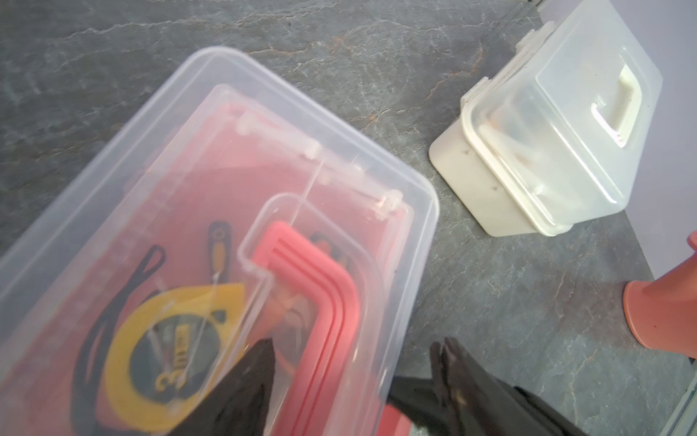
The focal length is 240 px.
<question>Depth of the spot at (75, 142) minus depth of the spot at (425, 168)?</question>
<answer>I'd say -11.4 cm.</answer>
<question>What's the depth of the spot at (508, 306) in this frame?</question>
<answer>The spot at (508, 306) sits about 29.8 cm away.</answer>
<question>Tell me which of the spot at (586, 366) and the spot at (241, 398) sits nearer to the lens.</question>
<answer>That would be the spot at (241, 398).</answer>
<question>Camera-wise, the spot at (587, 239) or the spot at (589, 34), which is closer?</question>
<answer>The spot at (589, 34) sits closer.</answer>
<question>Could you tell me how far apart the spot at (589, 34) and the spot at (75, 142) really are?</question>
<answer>Around 46.9 cm, point to point.</answer>
